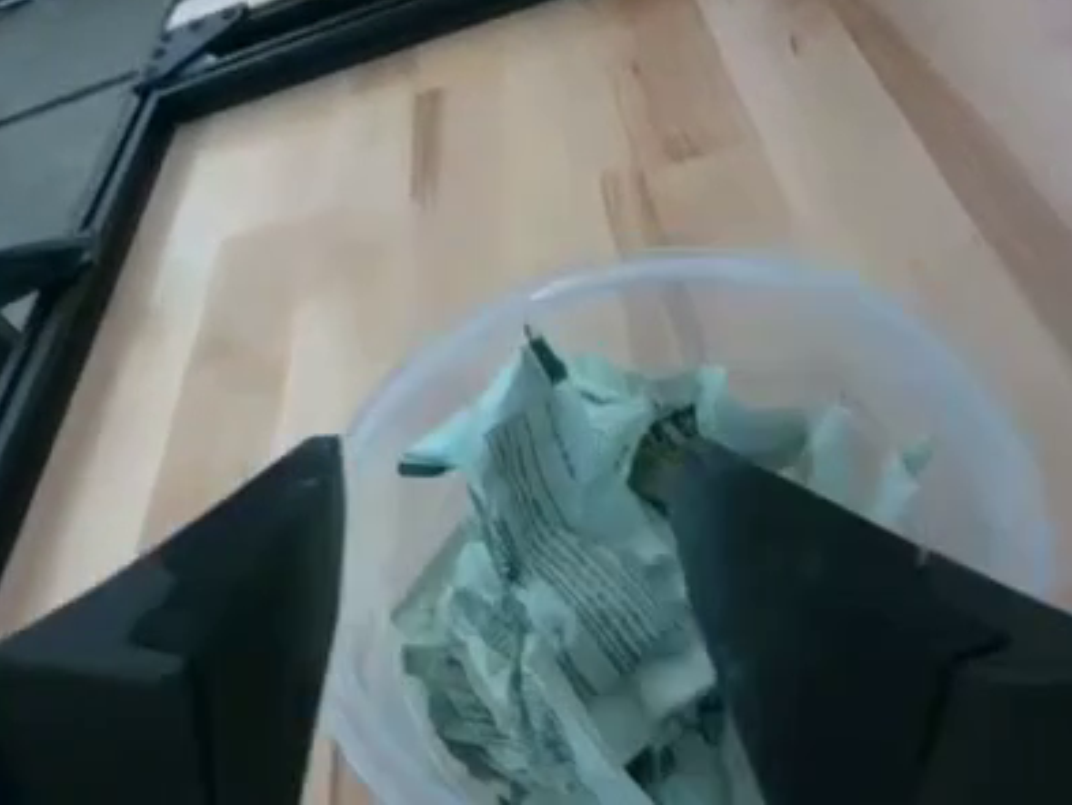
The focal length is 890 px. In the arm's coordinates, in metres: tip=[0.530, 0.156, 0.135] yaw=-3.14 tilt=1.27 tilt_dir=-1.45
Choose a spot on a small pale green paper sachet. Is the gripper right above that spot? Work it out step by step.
Small pale green paper sachet: at (552, 656)
Where the gripper would land: (557, 565)
Error right in the image ≈ -0.004 m
Error up in the image ≈ -0.009 m
Image right, in the arm's axes = (cos(yaw), sin(yaw)) = (cos(-3.14), sin(-3.14)) = (-1.000, -0.002)
Image up, in the arm's axes = (-sin(yaw), cos(yaw)) = (0.002, -1.000)
Move = error right * image right + error up * image up = -0.004 * (-1.000, -0.002) + (-0.009) * (0.002, -1.000) = (0.004, 0.009) m
New position = tip + move = (0.530, 0.156) + (0.004, 0.009) = (0.534, 0.165) m
Length of the move = sqrt(0.004^2 + 0.009^2) = 0.010 m
Lined up (within 0.02 m)? 0.010 < 0.02, so yes
